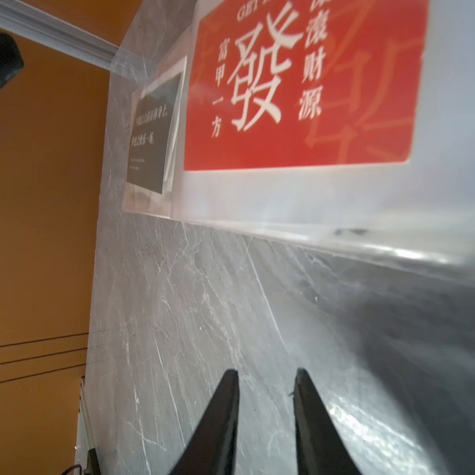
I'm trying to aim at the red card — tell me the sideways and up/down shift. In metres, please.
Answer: Getting the TCP in line with the red card takes 0.016 meters to the right and 0.093 meters up.
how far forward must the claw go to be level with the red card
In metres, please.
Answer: In the pointing direction, the distance still to close between the jaws and the red card is 0.064 meters.
